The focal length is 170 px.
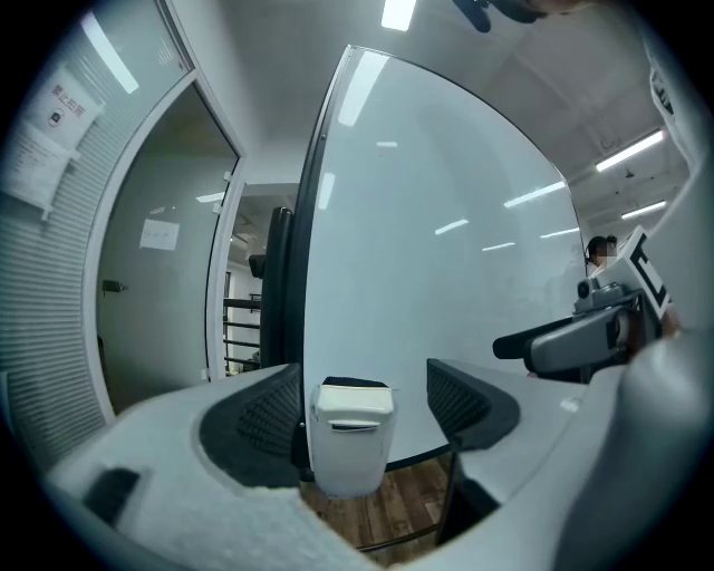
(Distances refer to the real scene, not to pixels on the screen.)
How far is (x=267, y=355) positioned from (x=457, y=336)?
217mm

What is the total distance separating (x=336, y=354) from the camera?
15.8 centimetres

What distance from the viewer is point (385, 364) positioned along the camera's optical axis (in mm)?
169

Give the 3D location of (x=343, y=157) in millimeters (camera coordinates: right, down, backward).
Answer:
(-20, -153, -173)

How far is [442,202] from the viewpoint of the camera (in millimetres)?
201

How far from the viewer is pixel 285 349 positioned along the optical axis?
0.463 feet

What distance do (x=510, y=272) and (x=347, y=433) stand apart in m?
0.31

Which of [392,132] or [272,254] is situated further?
[392,132]

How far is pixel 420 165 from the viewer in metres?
0.20

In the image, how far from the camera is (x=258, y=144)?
127.2 cm

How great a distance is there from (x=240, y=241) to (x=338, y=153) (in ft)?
12.09

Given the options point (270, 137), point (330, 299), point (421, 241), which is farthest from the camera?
point (270, 137)

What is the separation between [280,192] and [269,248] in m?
1.79

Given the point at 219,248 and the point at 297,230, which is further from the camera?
the point at 219,248

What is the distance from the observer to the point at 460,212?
0.680ft

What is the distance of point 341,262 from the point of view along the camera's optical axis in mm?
166

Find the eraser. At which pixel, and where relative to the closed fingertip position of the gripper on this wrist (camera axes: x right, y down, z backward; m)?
[354, 385], offset (-0.012, 0.023, -0.006)

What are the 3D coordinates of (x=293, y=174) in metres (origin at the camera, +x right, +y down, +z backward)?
(-0.630, -1.059, -1.383)

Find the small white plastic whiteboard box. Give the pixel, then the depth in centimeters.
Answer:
(351, 437), 9.2 centimeters
